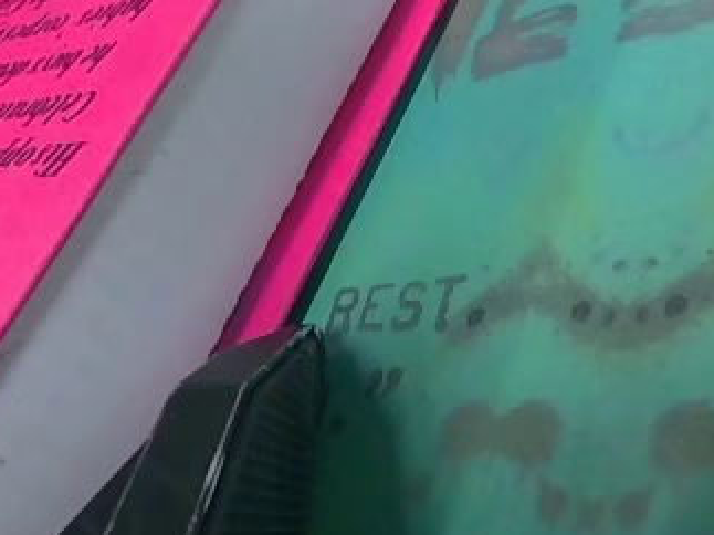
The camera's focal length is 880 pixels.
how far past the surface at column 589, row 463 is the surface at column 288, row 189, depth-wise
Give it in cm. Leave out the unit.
3.7
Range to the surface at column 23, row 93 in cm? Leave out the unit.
12.3
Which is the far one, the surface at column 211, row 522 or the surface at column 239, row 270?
surface at column 239, row 270
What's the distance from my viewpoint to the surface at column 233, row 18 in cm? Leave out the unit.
11.0
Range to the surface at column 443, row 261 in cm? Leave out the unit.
10.7
